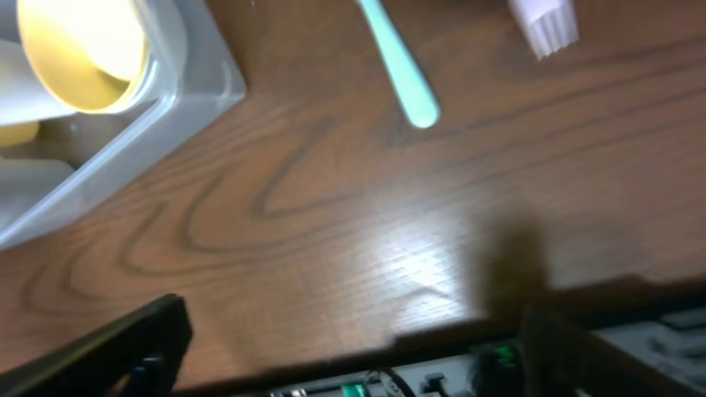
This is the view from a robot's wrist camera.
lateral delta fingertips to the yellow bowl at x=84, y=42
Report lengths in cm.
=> Left: 22.0 cm.
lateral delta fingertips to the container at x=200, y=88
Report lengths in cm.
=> Left: 10.1 cm.
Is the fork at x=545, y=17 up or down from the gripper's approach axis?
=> Up.
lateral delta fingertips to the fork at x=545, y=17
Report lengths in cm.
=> Right: 11.9 cm.
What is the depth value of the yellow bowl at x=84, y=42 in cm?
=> 29.1 cm.
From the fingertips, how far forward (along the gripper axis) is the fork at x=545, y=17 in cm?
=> 17.3 cm.
